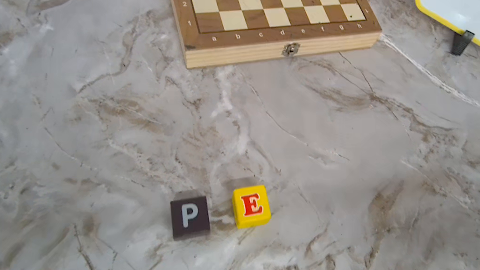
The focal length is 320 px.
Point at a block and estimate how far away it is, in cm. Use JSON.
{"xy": [250, 198], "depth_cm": 27.5}
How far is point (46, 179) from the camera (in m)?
0.262
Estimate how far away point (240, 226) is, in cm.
27.3
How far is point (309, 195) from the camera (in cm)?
30.9
